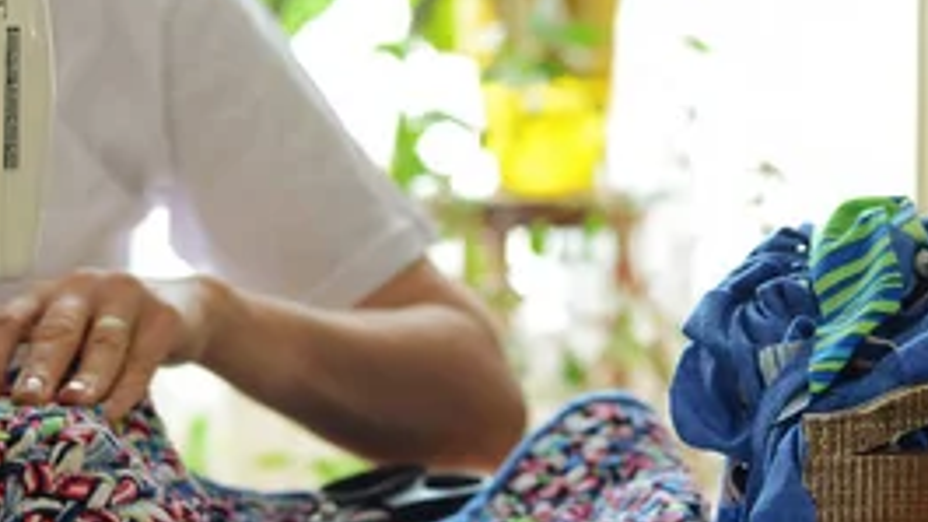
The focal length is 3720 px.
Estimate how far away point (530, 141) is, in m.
2.857
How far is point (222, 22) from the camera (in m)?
2.011
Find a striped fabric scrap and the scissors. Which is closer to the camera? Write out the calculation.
Striped fabric scrap: at (859, 278), depth ≈ 143.9 cm
Scissors: at (376, 509), depth ≈ 169.5 cm
Compare the depths: 143.9 < 169.5
Answer: striped fabric scrap
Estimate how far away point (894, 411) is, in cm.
140.8
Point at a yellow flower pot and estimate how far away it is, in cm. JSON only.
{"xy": [541, 71], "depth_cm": 281.9}
